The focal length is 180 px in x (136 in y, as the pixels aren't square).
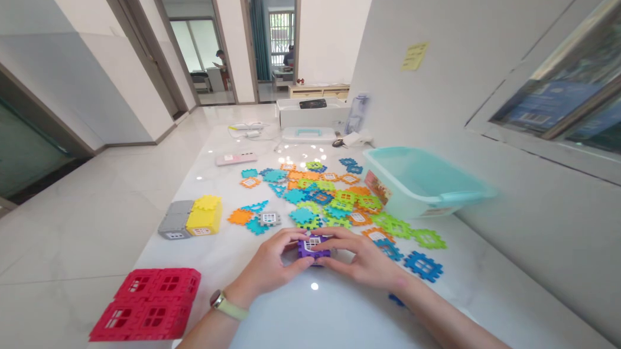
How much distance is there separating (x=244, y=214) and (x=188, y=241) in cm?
14.2

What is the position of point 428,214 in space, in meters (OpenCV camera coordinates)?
(0.263, 0.121, 0.471)

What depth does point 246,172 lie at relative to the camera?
58.5cm

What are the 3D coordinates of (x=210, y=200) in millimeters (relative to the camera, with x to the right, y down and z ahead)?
(-237, 82, 399)

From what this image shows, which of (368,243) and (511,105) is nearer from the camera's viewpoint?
(368,243)

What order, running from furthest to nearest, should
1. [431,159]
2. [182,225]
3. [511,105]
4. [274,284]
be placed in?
[431,159] > [511,105] > [182,225] > [274,284]

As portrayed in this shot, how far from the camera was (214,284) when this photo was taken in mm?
302

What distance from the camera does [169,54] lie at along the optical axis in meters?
2.560

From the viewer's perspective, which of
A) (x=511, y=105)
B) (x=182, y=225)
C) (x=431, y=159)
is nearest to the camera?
(x=182, y=225)

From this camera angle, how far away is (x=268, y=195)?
1.638 feet

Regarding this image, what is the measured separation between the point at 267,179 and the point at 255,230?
220mm

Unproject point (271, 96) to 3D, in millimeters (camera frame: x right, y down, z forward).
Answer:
(-1291, -3381, 5823)

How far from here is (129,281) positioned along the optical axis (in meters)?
0.245

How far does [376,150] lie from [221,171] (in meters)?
0.491

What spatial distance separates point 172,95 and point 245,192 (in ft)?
11.705

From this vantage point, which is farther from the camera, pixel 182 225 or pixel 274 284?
pixel 182 225

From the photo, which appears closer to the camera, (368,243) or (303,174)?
(368,243)

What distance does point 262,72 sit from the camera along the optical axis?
5831mm

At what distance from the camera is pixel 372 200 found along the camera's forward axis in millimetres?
506

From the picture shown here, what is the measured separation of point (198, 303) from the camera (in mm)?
272

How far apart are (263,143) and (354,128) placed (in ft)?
1.341

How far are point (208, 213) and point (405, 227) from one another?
43.8 cm

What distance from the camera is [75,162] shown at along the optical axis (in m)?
1.868
